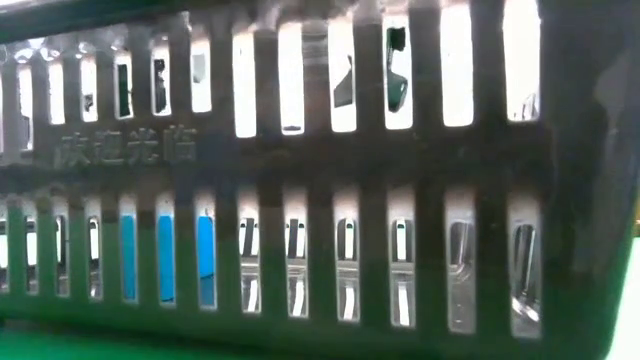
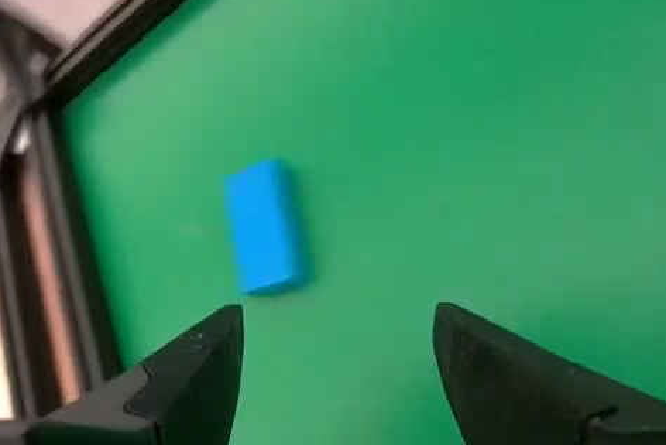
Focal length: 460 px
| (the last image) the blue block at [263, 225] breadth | 3.5 centimeters |
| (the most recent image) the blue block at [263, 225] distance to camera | 21.7 centimeters |
